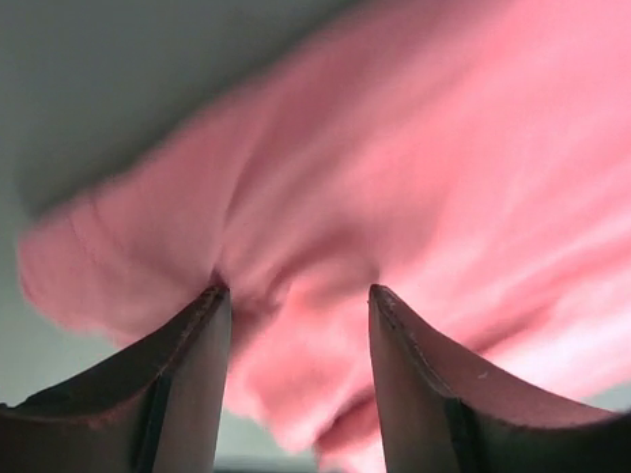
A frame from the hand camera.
Looking at this photo, would you say the point at (607,148) is nearer to the camera than the point at (367,93)? No
farther from camera: the point at (287,199) or the point at (577,279)? Tell me briefly. It's the point at (577,279).
Tell me the distance from the viewpoint to the blurred cloth near (464,142). Give it in metres. Tell me briefly. 0.13 metres from the camera.
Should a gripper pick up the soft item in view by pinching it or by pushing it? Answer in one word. Pinching
Depth of the point at (484,3) from the viewer, in metres? Tell me briefly. I'd say 0.11 metres.
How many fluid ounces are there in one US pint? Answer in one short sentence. There are 16 US fluid ounces in one US pint.
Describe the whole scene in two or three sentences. A crumpled pink cloth lies across a plain grey-green surface, stretching from the left towards the right side of the view. Two dark gripper fingers reach in from the bottom corners, in front of the cloth.
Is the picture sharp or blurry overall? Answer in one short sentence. The picture is blurry overall, though the gripper fingers are somewhat clearer than the rest.
